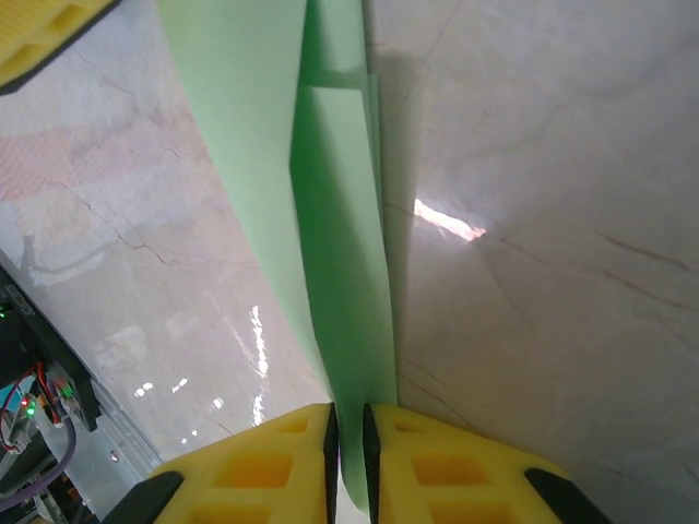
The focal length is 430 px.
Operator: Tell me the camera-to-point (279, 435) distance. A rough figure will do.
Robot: About 3 in
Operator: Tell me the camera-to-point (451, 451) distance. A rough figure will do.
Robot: About 3 in
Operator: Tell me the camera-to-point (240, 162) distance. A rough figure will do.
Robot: About 3 in
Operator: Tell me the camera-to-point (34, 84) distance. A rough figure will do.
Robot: About 6 in
